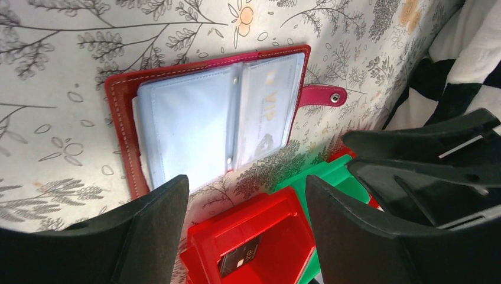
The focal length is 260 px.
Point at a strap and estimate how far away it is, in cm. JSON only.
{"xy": [322, 94], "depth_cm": 25.3}
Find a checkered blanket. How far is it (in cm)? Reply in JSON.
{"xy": [467, 42], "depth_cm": 34.3}
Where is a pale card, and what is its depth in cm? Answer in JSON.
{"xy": [269, 112], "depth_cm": 21.1}
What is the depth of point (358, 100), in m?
0.346
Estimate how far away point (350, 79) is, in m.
0.300
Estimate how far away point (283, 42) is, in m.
0.192
